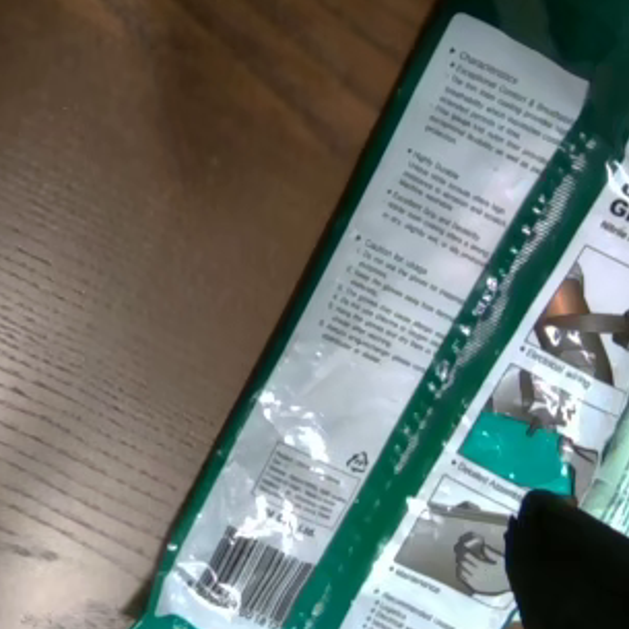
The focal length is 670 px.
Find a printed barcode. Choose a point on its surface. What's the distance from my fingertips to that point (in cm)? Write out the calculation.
Where the fingertips would meet: pixel (215, 527), depth ~ 9.5 cm
Printed barcode: pixel (254, 578), depth ~ 25.1 cm
Ahead = object depth - fingertip depth = 25.1 - 9.5 = 15.6 cm
Right of the fingertips ~ 1.3 cm
Down from the fingertips ~ 7.5 cm
Distance = sqrt(ahead**2 + right**2 + down**2) = sqrt(15.6**2 + 1.3**2 + 7.5**2) = 17.4 cm
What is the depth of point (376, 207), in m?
0.227
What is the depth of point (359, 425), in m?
0.241
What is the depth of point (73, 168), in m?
0.225
